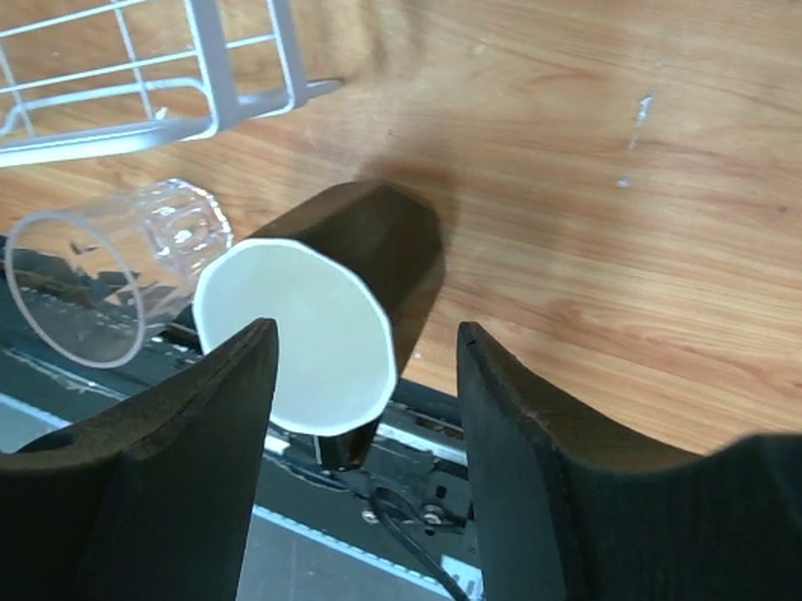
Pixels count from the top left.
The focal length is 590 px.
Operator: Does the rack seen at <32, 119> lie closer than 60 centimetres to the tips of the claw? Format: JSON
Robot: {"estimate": true}
